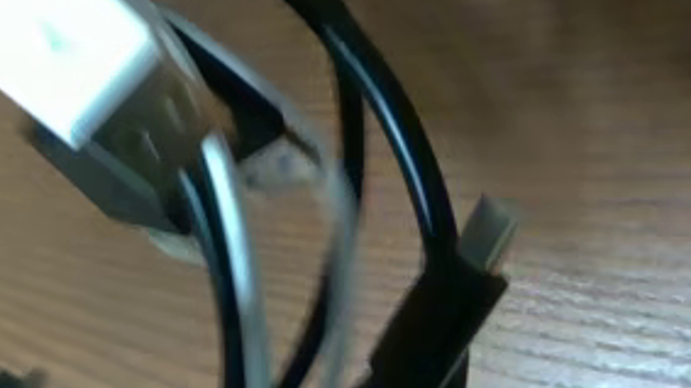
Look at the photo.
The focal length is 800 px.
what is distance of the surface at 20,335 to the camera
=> 30.2 cm.
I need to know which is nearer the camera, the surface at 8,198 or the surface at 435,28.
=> The surface at 435,28.
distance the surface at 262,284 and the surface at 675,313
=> They're about 10.9 cm apart.
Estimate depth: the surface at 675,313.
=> Somewhere near 16.2 cm.
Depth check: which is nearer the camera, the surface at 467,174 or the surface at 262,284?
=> Pretty sure it's the surface at 467,174.
